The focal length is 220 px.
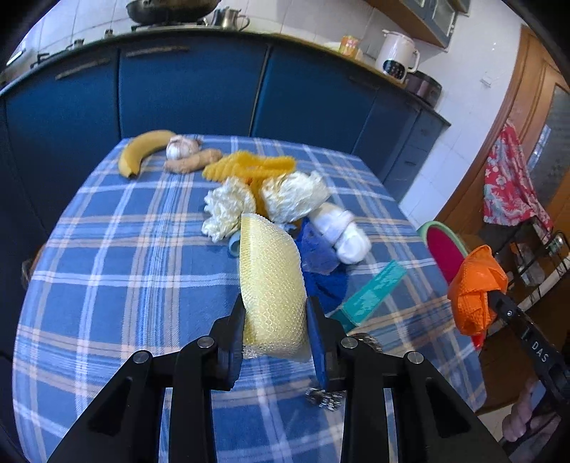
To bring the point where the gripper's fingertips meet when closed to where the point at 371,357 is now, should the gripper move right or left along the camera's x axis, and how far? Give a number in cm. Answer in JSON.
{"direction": "right", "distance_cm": 3.2}

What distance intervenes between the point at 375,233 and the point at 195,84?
1.743ft

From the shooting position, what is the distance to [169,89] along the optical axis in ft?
1.28

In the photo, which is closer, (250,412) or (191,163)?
(250,412)

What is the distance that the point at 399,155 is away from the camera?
3.333 feet

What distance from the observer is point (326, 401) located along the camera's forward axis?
0.13m

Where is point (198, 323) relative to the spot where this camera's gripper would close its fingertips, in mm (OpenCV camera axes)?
(-66, 31, 33)

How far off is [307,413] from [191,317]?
0.12 m

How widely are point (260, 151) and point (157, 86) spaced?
1.100 feet

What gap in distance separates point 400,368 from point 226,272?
0.17 meters

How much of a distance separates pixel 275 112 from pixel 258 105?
63 millimetres

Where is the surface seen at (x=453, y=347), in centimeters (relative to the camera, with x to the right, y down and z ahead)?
(22.1, 13.3, 19.2)

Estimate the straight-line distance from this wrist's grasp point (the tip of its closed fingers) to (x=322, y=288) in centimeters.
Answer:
7.1

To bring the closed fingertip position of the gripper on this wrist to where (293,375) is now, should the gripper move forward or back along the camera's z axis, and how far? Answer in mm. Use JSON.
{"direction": "forward", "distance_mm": 21}

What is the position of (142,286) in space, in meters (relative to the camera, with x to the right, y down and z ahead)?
(-0.125, 0.039, 0.169)

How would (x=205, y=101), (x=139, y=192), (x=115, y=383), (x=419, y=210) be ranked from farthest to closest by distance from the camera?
(x=419, y=210) > (x=205, y=101) > (x=139, y=192) > (x=115, y=383)

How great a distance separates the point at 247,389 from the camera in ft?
0.45

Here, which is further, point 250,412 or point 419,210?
point 419,210

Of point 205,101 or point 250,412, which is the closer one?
point 250,412

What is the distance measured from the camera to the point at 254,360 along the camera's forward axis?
0.504 feet

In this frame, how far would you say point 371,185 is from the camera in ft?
1.32

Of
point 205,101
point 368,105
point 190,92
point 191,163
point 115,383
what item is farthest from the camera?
point 368,105

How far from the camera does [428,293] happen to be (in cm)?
24.4

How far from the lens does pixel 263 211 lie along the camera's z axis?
227mm

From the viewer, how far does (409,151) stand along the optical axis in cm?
102.5

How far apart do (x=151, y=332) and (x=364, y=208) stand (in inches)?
13.08

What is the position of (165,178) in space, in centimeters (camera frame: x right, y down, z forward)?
(-16.6, -9.3, 27.7)
